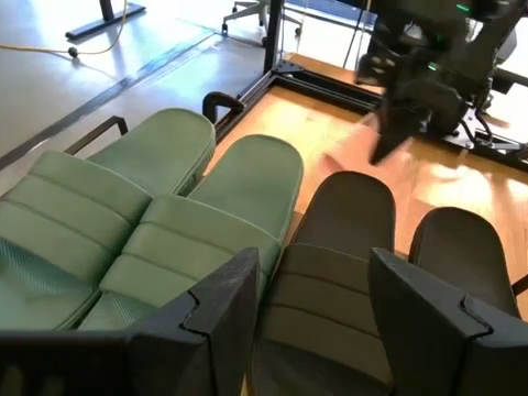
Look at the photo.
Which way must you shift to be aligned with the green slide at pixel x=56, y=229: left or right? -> left
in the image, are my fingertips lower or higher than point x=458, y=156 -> lower
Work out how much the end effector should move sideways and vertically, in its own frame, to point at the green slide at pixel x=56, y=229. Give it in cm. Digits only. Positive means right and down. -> (-14.0, 2.8)
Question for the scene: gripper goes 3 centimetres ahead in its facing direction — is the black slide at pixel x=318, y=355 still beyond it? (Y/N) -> Y
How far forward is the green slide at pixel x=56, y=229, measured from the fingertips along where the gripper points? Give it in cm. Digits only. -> 8.8
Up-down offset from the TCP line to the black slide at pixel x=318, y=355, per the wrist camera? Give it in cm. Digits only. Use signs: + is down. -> 8.9
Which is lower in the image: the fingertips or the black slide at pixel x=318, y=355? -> the black slide at pixel x=318, y=355
